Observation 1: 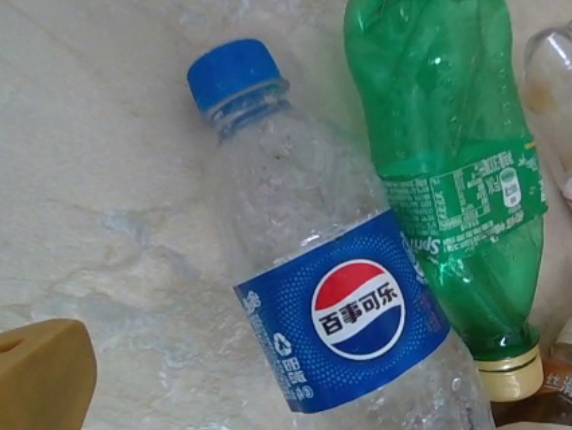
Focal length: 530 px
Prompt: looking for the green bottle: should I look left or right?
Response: right

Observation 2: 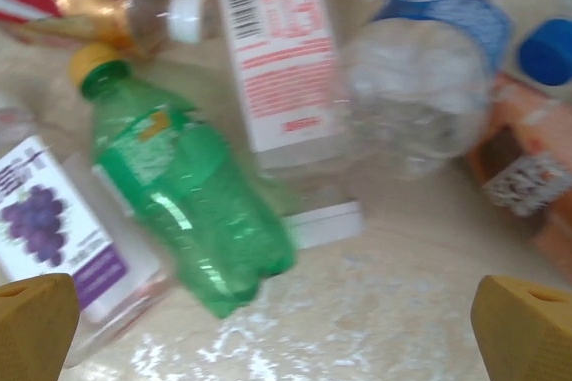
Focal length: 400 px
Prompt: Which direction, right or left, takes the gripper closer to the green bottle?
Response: left

